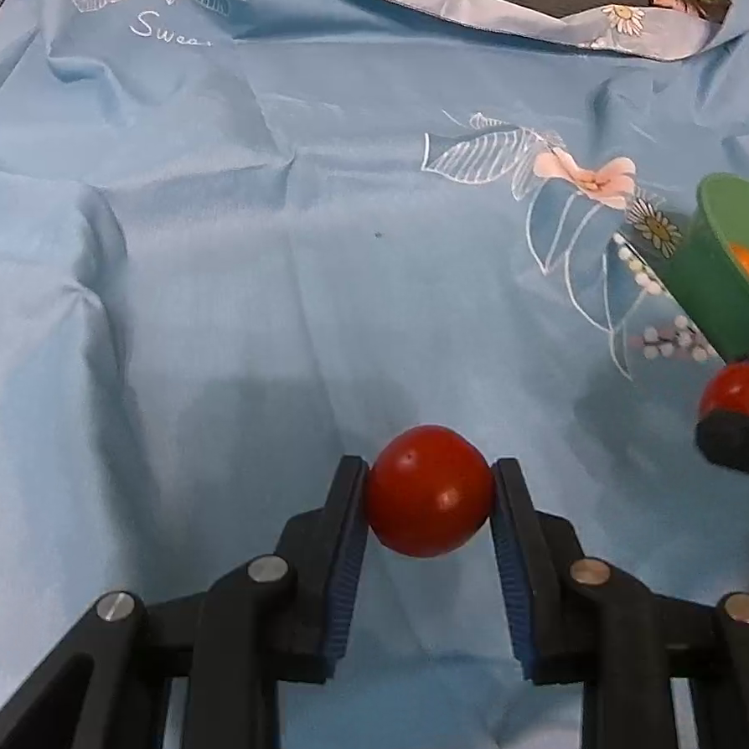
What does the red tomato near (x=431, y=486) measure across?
about 27 mm

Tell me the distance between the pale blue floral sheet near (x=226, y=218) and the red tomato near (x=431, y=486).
about 202 mm

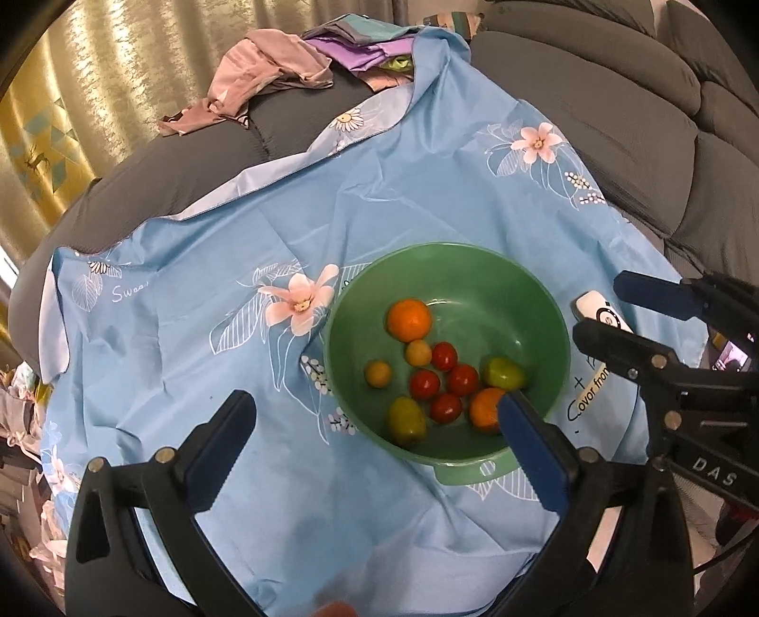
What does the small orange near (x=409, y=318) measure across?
about 46 mm

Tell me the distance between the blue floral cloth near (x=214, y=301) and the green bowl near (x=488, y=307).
about 359 mm

